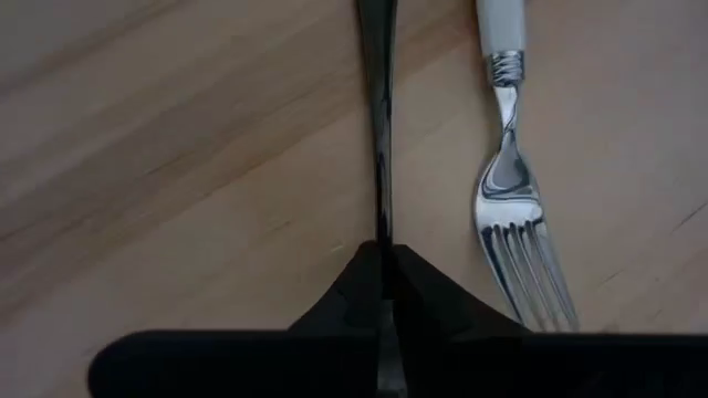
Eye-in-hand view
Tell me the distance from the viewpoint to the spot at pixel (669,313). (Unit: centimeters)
10.0 cm.
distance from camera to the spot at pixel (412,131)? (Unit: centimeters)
8.7 cm.
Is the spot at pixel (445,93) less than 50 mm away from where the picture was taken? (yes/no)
No.
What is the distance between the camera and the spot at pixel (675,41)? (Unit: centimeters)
9.2 cm.
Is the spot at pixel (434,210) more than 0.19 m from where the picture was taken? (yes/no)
No.
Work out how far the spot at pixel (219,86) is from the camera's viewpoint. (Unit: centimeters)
8.0 cm.
